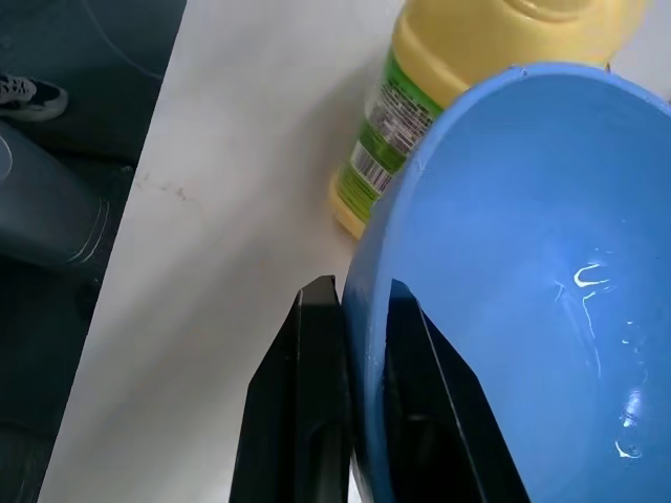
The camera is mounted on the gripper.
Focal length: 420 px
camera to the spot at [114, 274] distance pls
about 218 millimeters

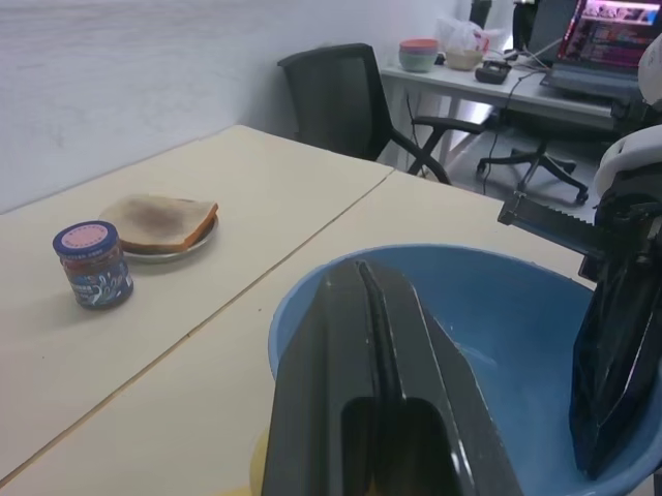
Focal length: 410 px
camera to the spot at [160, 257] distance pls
about 450 millimeters

